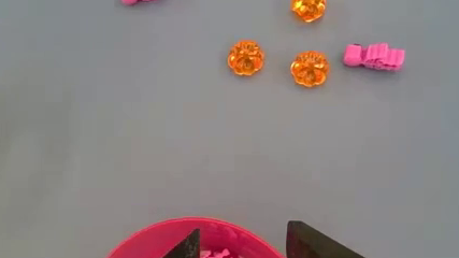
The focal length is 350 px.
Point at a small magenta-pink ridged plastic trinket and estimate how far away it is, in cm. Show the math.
Location: (377, 57)
Endpoints: (344, 53), (403, 58)
Size in pixels = √((403 − 344)² + (58 − 53)²) = 59 px
Actual size ≈ 3.5 cm
Distance = focal length × actual size ÷ size in pixels = 350 × 3.5 ÷ 59 = 20.8 cm
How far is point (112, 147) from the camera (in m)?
0.236
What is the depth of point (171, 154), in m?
0.231
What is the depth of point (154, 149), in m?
0.233
